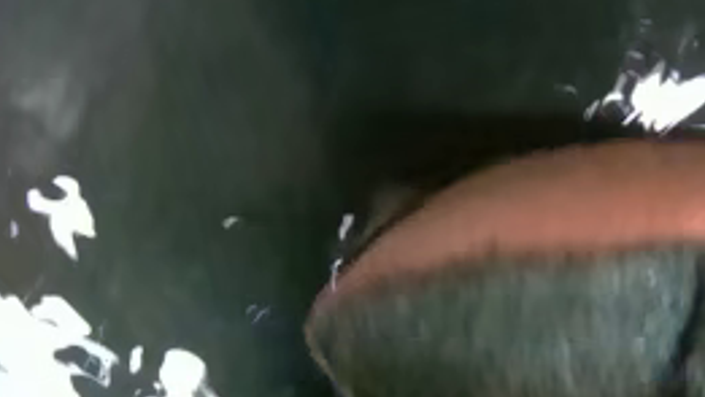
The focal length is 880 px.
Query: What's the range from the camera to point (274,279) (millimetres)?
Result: 92 millimetres.
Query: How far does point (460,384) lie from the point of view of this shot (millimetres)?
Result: 71 millimetres.
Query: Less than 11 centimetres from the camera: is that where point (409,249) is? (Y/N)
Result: Y.
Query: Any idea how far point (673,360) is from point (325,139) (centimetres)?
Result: 4.0 centimetres.
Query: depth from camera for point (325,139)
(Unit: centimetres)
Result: 8.9 centimetres.
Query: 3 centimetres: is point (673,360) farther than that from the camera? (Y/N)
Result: Y.
